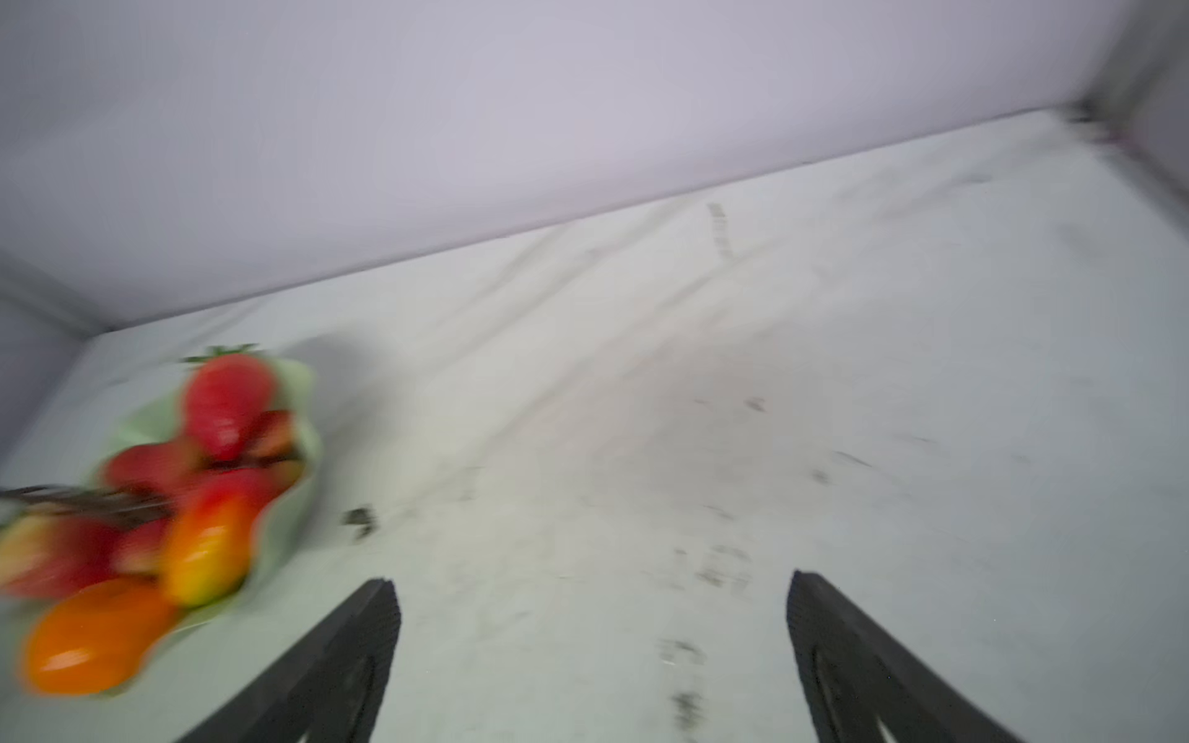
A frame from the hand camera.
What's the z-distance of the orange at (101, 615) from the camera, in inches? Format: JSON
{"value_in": 9.3}
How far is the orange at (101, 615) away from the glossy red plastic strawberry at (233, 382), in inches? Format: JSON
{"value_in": 5.5}
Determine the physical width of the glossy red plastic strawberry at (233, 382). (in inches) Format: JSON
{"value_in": 2.2}
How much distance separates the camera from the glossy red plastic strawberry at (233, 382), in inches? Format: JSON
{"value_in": 12.0}
